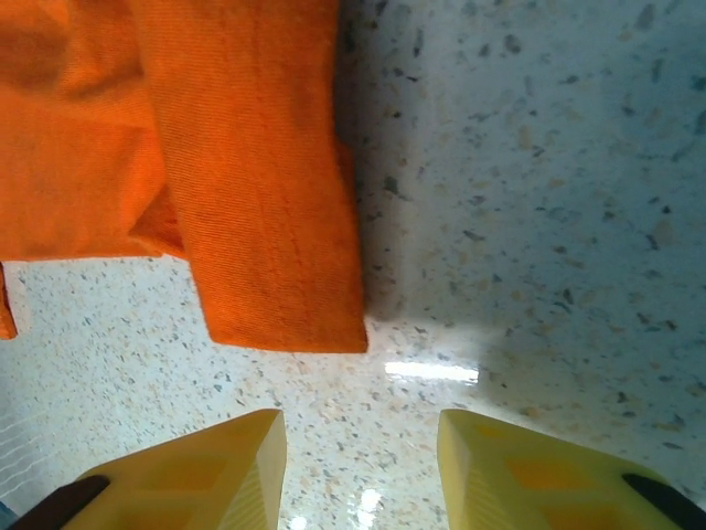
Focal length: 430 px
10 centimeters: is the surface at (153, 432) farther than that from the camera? Yep.
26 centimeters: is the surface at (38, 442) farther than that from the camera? Yep.
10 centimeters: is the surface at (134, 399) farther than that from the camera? Yep.
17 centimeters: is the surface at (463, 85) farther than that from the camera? Nope.
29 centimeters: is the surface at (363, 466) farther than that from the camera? Nope.
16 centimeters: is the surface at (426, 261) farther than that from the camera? Nope.
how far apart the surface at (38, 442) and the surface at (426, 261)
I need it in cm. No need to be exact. 40
